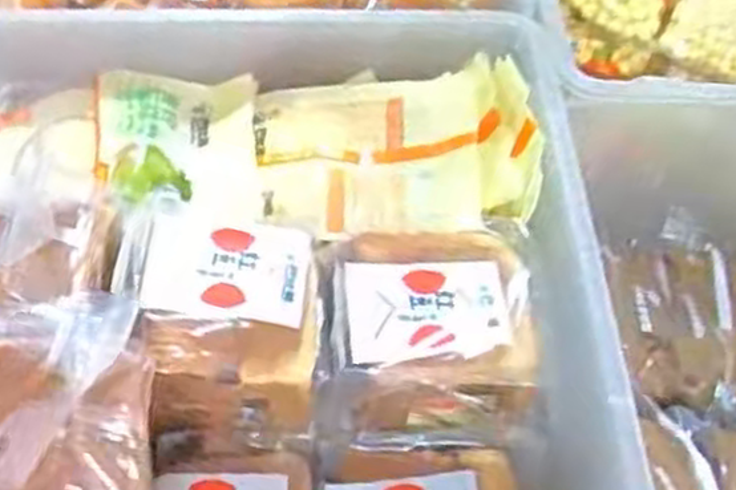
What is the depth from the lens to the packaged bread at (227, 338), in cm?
45.2
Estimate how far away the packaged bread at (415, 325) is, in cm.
45.0
